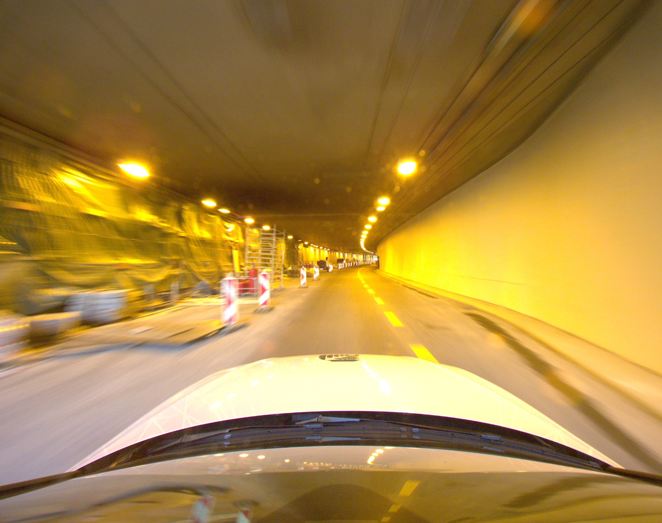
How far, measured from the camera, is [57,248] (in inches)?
236

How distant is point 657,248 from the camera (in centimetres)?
293

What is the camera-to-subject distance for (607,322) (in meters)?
3.72

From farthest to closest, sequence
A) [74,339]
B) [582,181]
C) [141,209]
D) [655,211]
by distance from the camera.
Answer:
[141,209], [74,339], [582,181], [655,211]

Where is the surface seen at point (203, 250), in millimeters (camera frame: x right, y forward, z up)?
(-6673, 12465, 451)

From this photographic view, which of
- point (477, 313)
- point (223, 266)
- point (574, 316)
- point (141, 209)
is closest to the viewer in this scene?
point (574, 316)

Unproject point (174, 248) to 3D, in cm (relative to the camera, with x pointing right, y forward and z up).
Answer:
(-666, 1027, 46)

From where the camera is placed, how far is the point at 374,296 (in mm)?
10602

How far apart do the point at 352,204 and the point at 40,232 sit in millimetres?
10739

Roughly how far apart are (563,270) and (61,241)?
11.2 meters

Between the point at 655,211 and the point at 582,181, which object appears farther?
the point at 582,181

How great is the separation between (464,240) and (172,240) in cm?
1178

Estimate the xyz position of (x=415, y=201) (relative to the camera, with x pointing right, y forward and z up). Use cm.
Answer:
(395, 1229, 287)

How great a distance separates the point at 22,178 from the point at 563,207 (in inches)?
442

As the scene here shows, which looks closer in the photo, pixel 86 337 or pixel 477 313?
pixel 86 337

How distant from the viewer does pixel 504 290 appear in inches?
289

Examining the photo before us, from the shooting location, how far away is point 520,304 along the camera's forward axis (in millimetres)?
6532

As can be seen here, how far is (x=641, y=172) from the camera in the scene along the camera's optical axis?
310cm

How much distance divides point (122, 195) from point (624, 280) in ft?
39.0

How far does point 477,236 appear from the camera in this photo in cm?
879

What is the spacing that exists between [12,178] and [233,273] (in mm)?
10317

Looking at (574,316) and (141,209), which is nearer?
(574,316)

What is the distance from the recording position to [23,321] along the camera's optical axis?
396cm
